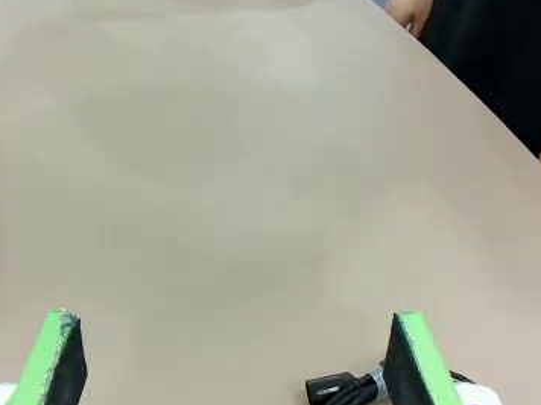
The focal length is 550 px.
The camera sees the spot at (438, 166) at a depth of 528 millimeters.
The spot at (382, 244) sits 447 millimeters from the camera.
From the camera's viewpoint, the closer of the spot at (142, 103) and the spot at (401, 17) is the spot at (142, 103).
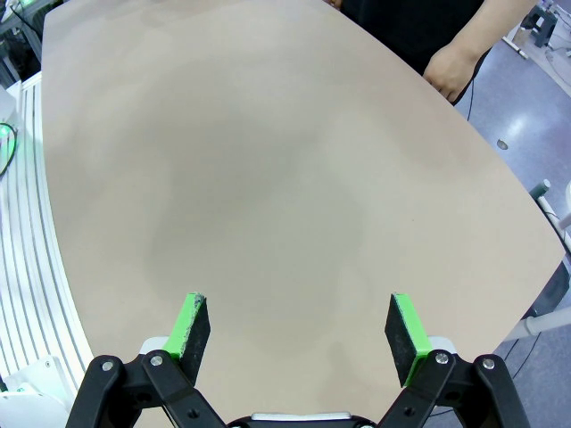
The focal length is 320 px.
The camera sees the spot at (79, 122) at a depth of 417 millimeters.
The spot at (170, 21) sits 530 millimeters from the camera.
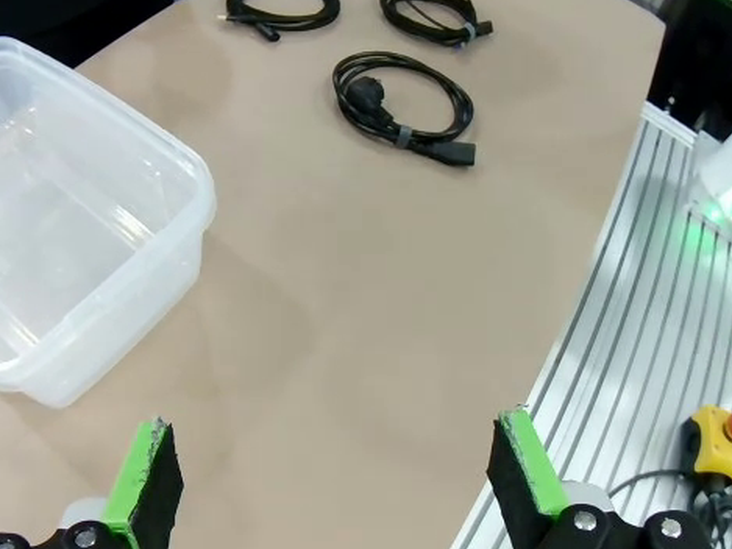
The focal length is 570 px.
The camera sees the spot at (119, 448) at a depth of 369 millimeters.
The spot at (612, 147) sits 640 millimeters from the camera.
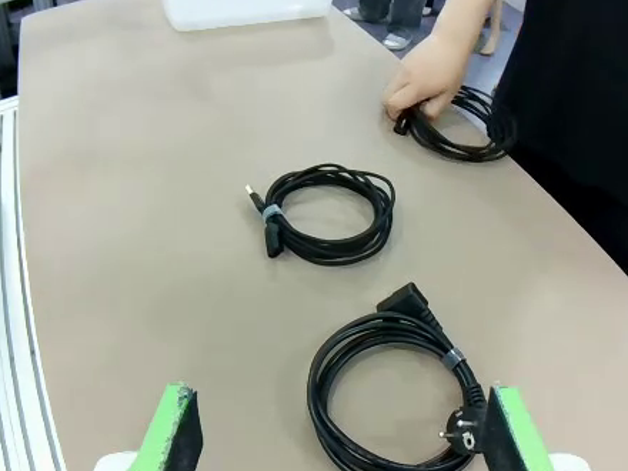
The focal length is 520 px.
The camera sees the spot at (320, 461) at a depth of 364 millimeters.
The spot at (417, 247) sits 526 millimeters from the camera.
